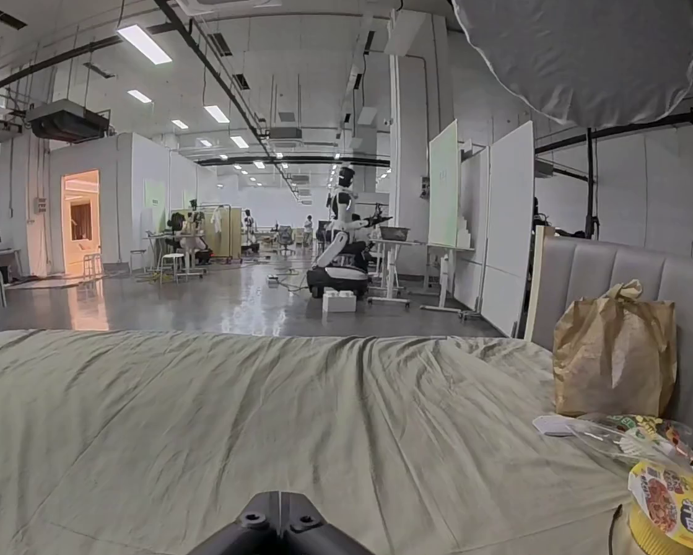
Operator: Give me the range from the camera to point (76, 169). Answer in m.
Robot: Roughly 5.69 meters from the viewpoint.
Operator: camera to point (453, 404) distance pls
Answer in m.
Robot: Somewhere near 0.63 meters.
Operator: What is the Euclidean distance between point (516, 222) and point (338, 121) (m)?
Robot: Estimated: 5.81 meters.
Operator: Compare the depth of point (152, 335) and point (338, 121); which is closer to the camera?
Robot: Point (152, 335) is closest.
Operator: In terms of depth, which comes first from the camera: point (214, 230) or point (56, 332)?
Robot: point (56, 332)
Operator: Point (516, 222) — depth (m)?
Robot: 2.73 meters from the camera.
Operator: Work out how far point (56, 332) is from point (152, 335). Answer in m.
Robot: Just about 0.39 meters.
